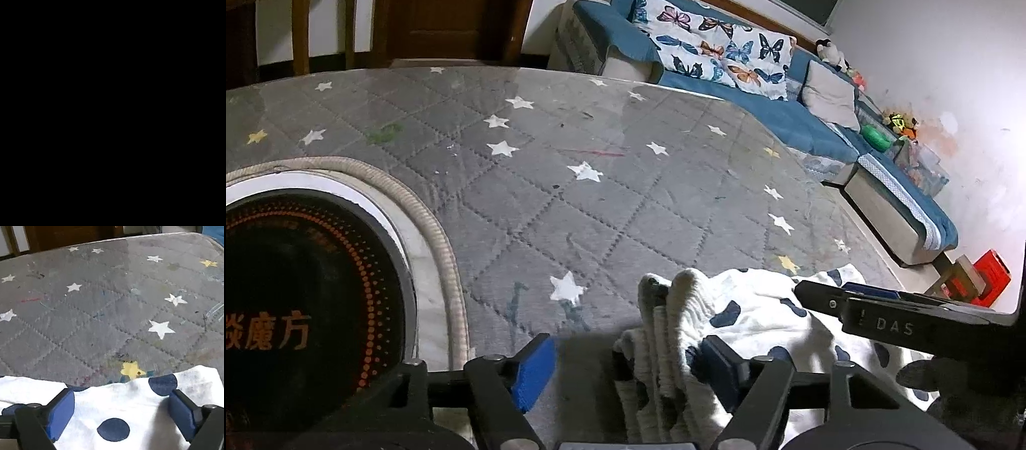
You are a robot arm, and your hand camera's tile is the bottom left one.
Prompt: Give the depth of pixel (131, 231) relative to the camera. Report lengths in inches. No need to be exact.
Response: It's 79 in away.

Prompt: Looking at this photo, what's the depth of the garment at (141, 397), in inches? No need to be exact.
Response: Somewhere near 6 in.

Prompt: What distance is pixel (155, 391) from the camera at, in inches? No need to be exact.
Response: Looks like 6 in.

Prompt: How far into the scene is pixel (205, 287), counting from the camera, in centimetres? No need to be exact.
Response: About 29 cm.

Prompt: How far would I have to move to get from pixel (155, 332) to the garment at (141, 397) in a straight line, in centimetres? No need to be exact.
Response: They're about 10 cm apart.

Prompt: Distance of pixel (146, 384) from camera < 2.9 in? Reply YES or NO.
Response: NO.

